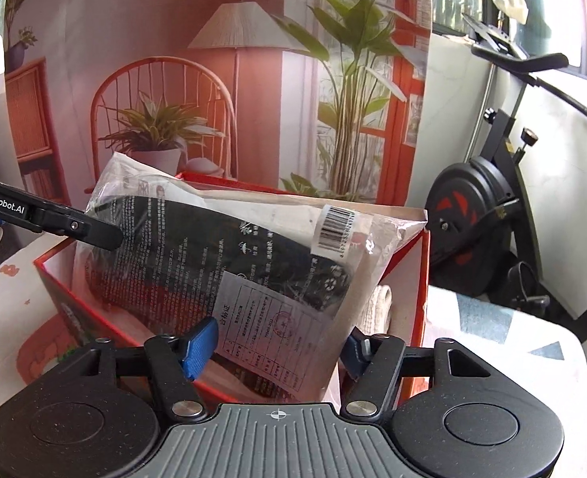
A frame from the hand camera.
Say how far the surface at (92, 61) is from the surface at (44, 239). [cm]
47.5 cm

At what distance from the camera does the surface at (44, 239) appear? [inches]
17.2 in

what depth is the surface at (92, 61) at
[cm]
53.1 cm

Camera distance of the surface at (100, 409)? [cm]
4.5 cm

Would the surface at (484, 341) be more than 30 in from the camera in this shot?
no

